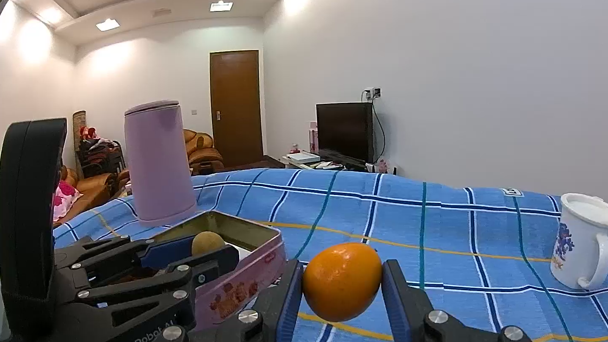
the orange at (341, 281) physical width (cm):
3.6
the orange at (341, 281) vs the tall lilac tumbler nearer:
orange
